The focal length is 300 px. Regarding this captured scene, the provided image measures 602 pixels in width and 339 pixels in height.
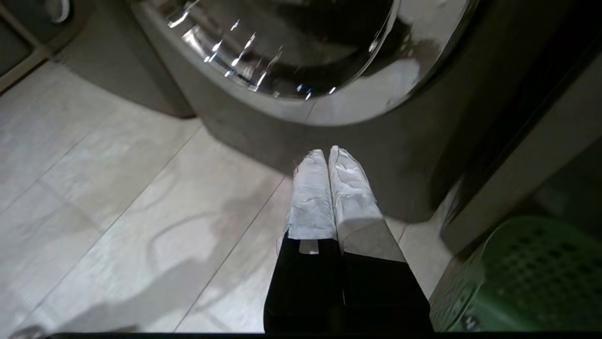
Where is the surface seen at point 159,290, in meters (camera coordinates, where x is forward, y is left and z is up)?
(0.718, 0.336, -0.289)

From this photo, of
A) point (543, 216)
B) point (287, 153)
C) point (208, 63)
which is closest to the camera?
point (543, 216)

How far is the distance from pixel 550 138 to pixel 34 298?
107.9 cm

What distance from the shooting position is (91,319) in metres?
0.703

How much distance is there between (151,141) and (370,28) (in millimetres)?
822

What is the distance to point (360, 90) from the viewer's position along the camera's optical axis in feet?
1.410

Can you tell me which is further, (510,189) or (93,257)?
(93,257)

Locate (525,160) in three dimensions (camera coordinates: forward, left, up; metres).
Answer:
(0.373, -0.277, 0.009)

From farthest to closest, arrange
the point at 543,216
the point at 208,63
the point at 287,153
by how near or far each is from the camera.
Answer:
the point at 287,153
the point at 208,63
the point at 543,216

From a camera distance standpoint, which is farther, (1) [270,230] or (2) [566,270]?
(1) [270,230]

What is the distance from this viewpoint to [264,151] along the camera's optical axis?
77.7 centimetres

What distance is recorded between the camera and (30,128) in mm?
1049

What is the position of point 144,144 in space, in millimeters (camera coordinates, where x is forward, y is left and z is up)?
(955, 492, 76)

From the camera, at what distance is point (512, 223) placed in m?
0.444

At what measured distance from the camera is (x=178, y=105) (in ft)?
3.045

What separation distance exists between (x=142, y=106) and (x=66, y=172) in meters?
0.307

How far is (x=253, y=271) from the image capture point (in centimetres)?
71.8

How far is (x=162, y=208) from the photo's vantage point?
83.0 centimetres

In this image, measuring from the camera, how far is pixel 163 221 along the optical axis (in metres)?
0.809

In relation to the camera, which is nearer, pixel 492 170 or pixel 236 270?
pixel 492 170

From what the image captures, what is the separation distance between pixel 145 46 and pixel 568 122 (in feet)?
2.715

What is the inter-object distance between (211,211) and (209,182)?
3.58 inches

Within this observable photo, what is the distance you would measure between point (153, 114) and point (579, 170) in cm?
106.7
